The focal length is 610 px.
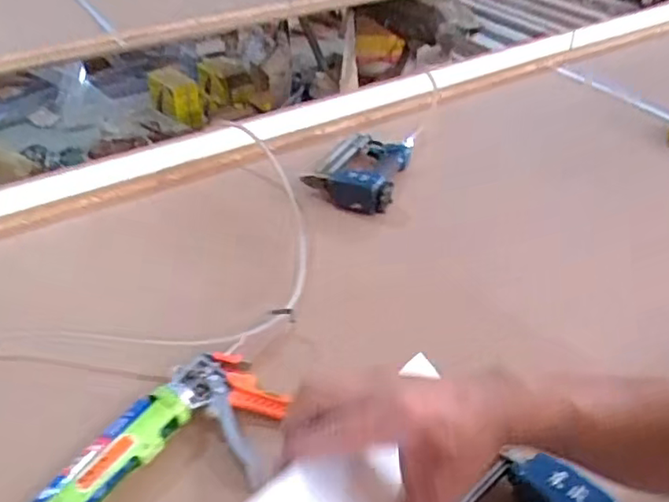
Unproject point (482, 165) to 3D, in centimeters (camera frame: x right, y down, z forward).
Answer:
(29.1, -16.7, 119.3)

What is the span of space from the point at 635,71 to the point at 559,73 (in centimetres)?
17.4

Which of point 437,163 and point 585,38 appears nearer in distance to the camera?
point 437,163

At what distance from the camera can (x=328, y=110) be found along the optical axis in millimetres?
1323

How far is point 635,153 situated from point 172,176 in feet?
2.97

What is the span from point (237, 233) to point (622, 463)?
2.798 ft

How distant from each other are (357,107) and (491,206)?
15.78 inches

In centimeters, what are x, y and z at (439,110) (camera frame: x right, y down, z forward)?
(23.1, -30.9, 134.1)

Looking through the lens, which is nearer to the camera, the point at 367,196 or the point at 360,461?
the point at 360,461

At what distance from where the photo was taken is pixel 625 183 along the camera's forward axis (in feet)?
3.86

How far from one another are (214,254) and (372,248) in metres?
0.34

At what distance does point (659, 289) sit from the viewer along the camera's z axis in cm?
106.7

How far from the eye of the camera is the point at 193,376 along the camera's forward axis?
2.521 ft

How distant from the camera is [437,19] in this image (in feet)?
7.60

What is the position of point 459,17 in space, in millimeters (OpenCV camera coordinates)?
(483, -904, 2361)

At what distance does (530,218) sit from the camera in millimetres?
1133

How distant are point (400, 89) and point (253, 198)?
0.43 meters

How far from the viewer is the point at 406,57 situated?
2.58m

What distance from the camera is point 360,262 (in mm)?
956

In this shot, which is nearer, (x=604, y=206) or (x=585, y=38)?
(x=604, y=206)

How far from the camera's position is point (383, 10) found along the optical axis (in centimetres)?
210.4

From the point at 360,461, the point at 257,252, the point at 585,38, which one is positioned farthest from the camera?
the point at 585,38

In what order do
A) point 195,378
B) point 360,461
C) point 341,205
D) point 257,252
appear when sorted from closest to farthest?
point 360,461 < point 195,378 < point 341,205 < point 257,252
